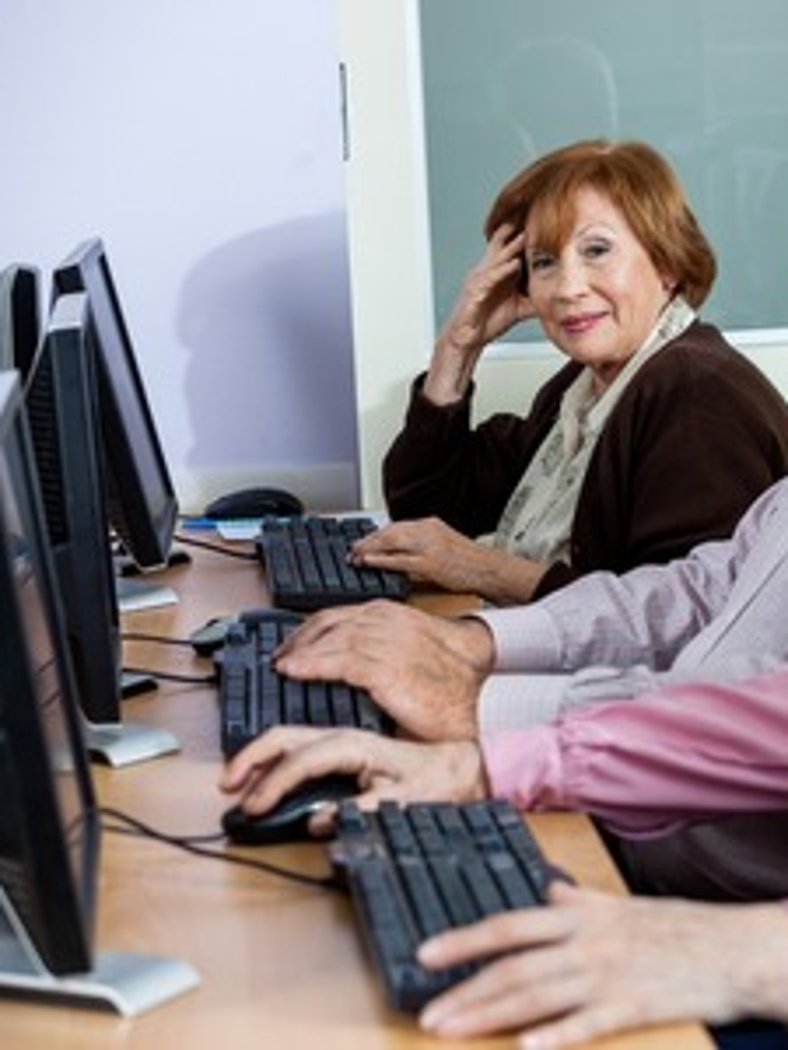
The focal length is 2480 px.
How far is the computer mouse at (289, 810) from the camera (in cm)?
178.6
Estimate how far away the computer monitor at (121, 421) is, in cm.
254.7
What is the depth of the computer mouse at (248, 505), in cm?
338.5
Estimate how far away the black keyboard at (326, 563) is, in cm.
288.1
